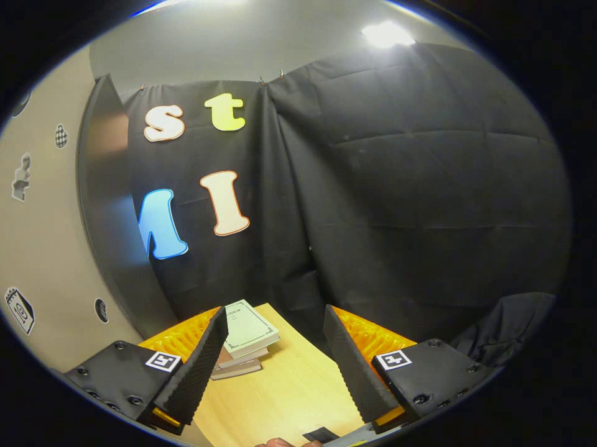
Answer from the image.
How far away from the viewer does point column 238, row 147 sit? I need it in mm. Leave out the unit.
Answer: 863
Which is the more faraway one, point column 275, row 364 or point column 265, row 283?
Answer: point column 265, row 283
Distance from camera: which is greater, point column 403, row 264 or point column 300, row 358?
Answer: point column 403, row 264
Say the depth of point column 322, row 250. I need it in mm. Leave out the unit.
Answer: 833
Please estimate how far point column 403, row 264 lies from point column 322, row 250. I need it in mm. Leave out the unit.
Answer: 344
Please tell me the depth of point column 306, row 280 as seen from the camera. I need it in mm. Leave out the unit.
Answer: 923
How far apart, point to point, are point column 300, row 358 and point column 265, row 283? I need it in mm. Leave out the unit.
Answer: 525
